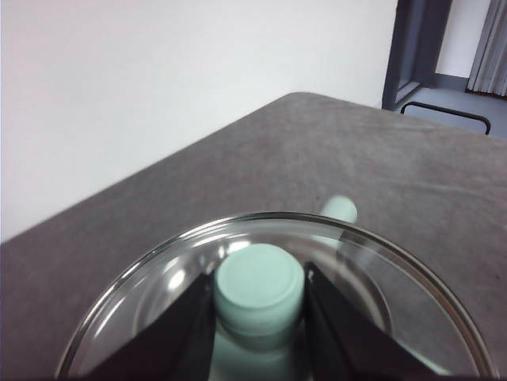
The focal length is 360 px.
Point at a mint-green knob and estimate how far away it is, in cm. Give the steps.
Pixel: (259, 281)
Endpoints: (259, 244), (259, 349)
Size in pixels = 349 - 244 = 105 px
Real size ≈ 3.4 cm
Depth = focal length × real size / size in pixels = 360 × 3.4 / 105 = 11.7 cm
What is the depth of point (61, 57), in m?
0.473
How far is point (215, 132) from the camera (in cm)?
74.3
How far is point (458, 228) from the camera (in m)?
0.487
